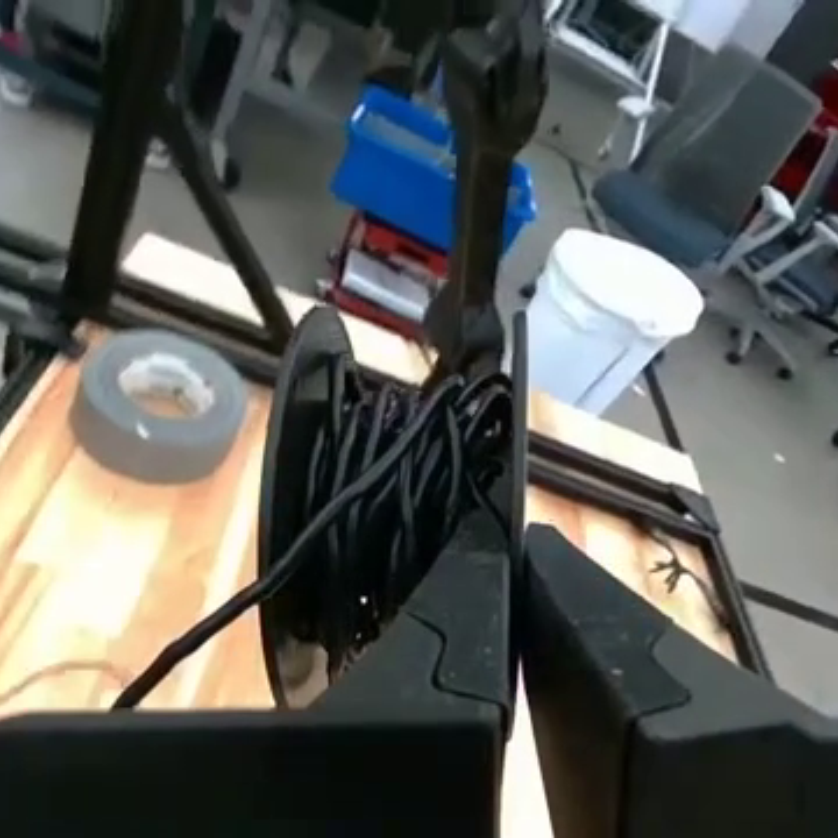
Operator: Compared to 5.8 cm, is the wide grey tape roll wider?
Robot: yes
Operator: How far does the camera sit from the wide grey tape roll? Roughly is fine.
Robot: The wide grey tape roll sits about 59 cm away.
